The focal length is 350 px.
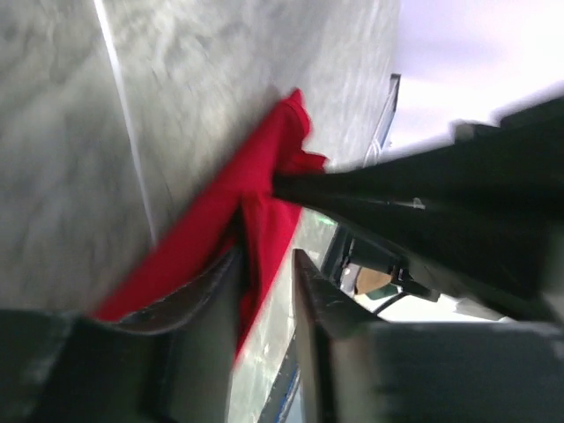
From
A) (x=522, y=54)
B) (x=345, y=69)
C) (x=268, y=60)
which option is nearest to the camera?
(x=268, y=60)

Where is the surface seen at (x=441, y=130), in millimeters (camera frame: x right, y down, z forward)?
(288, -149, 615)

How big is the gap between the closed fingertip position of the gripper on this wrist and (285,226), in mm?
38

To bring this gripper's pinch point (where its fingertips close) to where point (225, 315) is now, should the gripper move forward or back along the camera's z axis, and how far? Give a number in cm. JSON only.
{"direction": "back", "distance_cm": 4.8}

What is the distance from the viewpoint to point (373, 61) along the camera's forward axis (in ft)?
1.177

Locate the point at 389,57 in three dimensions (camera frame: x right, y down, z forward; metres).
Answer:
(0.144, -0.206, 0.452)

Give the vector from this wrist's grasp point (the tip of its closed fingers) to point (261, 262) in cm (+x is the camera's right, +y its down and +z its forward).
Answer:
(-0.3, 0.4, 0.4)

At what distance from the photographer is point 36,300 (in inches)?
3.23

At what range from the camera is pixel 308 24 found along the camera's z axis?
7.32 inches

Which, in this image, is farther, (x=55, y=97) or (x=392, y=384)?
(x=55, y=97)

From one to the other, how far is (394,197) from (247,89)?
0.248 ft

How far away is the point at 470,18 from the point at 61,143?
53.8 cm

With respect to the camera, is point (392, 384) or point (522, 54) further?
point (522, 54)

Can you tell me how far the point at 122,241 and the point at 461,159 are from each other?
10.5 cm

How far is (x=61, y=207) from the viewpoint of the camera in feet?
0.268

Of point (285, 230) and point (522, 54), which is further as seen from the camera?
point (522, 54)

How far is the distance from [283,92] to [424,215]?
0.102 metres

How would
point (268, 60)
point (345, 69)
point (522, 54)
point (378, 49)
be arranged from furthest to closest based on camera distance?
point (522, 54), point (378, 49), point (345, 69), point (268, 60)

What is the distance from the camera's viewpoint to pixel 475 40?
471 millimetres

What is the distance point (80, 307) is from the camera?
0.095 metres

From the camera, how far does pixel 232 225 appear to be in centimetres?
14.2

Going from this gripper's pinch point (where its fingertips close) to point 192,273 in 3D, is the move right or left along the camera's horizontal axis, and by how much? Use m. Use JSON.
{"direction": "left", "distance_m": 0.026}

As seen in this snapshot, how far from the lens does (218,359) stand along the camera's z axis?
9.2cm

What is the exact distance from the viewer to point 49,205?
0.079 meters

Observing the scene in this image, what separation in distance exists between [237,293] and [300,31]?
0.136 m

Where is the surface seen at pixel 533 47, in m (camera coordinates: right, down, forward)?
(0.333, -0.219, 0.450)

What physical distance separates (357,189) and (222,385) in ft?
0.268
